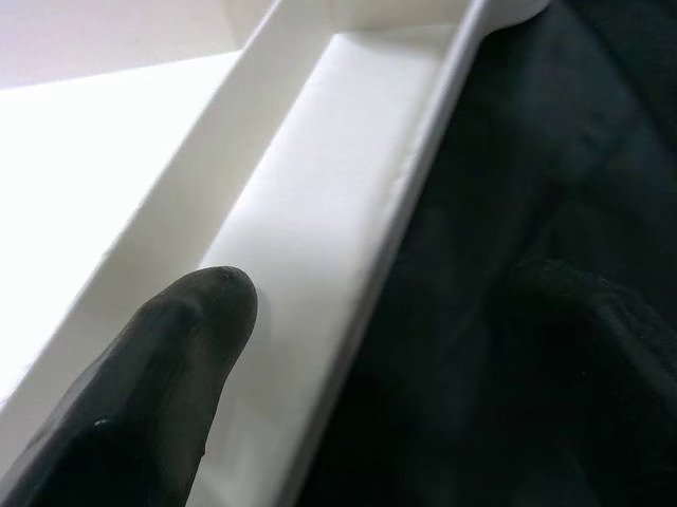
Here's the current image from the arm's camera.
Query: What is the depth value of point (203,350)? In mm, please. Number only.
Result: 71
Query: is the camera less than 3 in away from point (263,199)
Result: no
